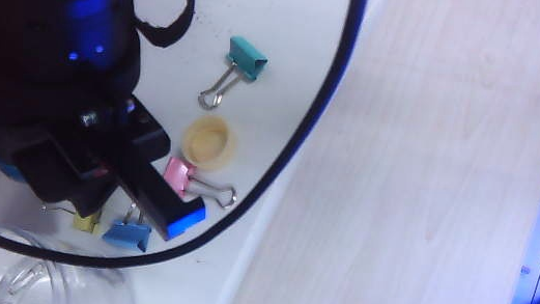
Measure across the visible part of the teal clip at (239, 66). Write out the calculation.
Actual size ≈ 4.4 cm
Edge pixels: (217, 106), (252, 44)
Apparent size = sqrt((252 - 217)^2 + (106 - 44)^2) = 71 px
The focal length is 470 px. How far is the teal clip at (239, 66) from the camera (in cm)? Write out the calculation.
Depth = focal length * actual size / apparent size = 470 * 4.4 / 71 = 29.1 cm
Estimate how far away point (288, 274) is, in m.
0.326
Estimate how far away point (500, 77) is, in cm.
32.8
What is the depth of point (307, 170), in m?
0.342
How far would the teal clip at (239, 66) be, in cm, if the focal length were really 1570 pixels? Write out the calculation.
Depth = focal length * actual size / apparent size = 1570 * 4.4 / 71 = 97.3 cm
